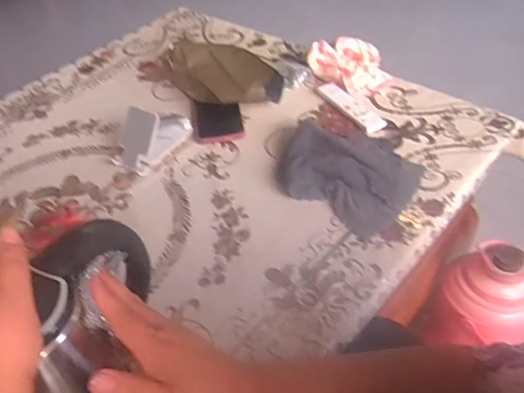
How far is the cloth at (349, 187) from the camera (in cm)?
67.0
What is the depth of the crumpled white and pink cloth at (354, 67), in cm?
85.2
